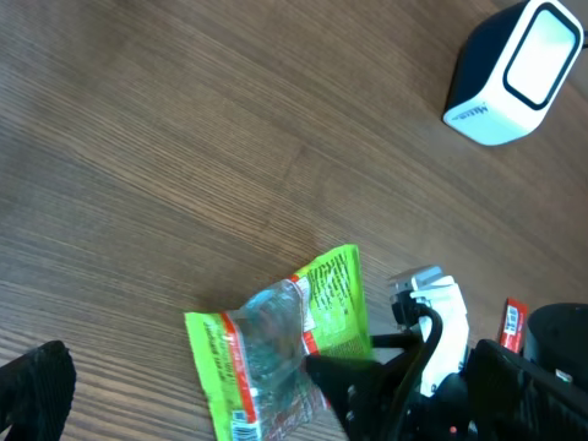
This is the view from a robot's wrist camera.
How much left-right adjustment before the fingers are lined up with the white box-shaped plastic scanner? Reply in plain English.
=> Probably 0.233 m right.
What's the distance to the white box-shaped plastic scanner from the camera position? Reply in plain English.
=> It's about 0.370 m away.
Along the gripper frame's vertical axis, how far is the white box-shaped plastic scanner from where the gripper points? Reply in plain English.
=> 0.055 m up in the wrist view.
